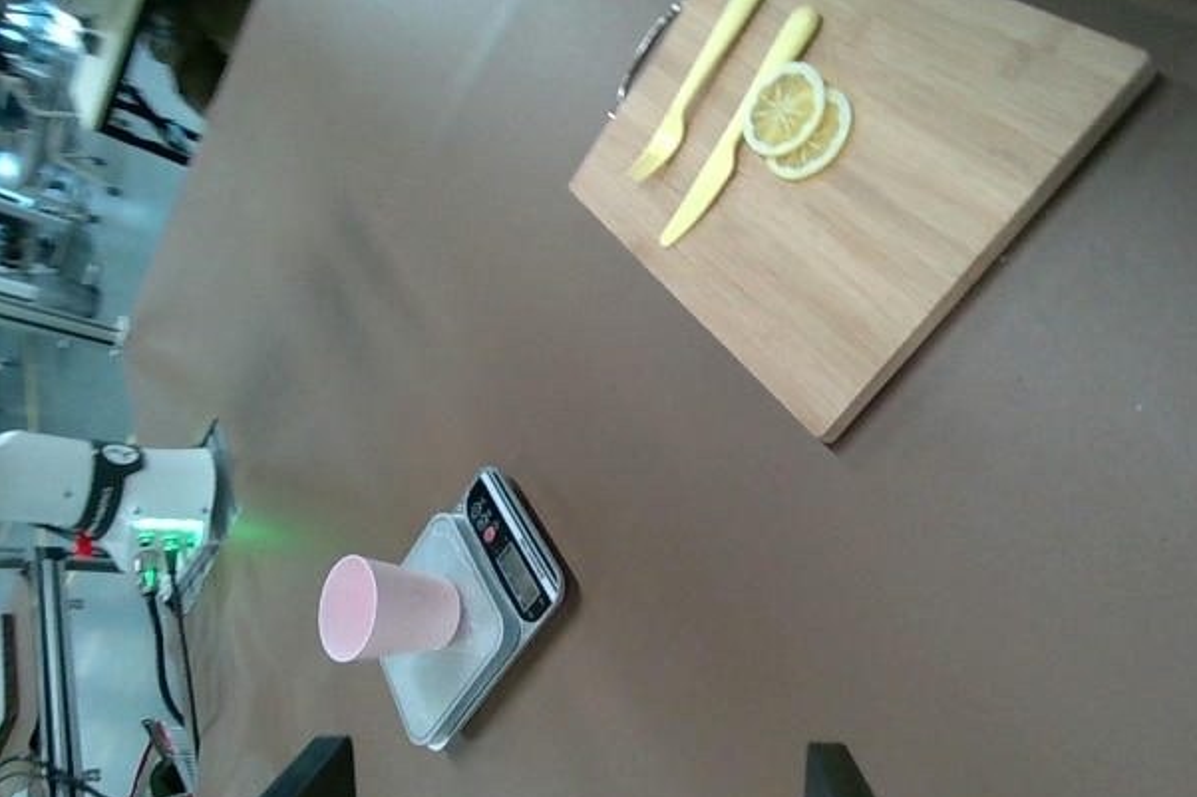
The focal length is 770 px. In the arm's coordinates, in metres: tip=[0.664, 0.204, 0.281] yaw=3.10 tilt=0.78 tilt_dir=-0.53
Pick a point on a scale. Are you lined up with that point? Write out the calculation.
Scale: pixel (474, 637)
Spot straight below the gripper: (994, 691)
Error right in the picture: about -0.363 m
Error up in the picture: about 0.035 m
Picture right, in the arm's axes = (cos(yaw), sin(yaw)) = (cos(3.10), sin(3.10)) = (-0.999, 0.042)
Picture up, in the arm's axes = (-sin(yaw), cos(yaw)) = (-0.042, -0.999)
Move = error right * picture right + error up * picture up = -0.363 * (-0.999, 0.042) + 0.035 * (-0.042, -0.999) = (0.361, -0.050) m
Target = tip + move = (0.664, 0.204) + (0.361, -0.050) = (1.025, 0.154) m
Distance to move = sqrt(0.361^2 + (-0.050)^2) = 0.364 m
Lined up (within 0.02 m)? 0.364 >= 0.02, so no
